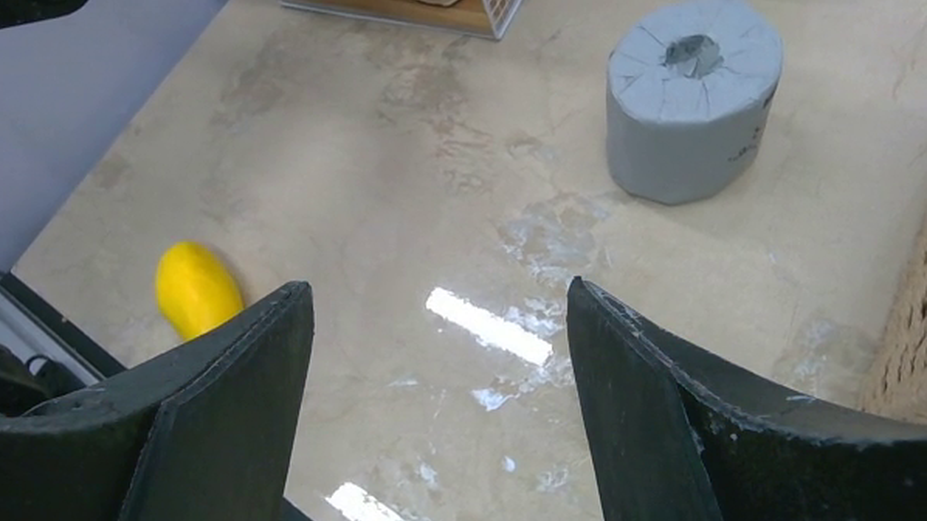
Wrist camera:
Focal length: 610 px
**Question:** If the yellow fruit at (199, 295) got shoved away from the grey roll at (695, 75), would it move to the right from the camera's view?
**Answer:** No.

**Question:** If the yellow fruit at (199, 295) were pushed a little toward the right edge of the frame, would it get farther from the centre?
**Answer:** No.

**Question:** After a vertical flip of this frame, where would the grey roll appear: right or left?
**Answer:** Right.

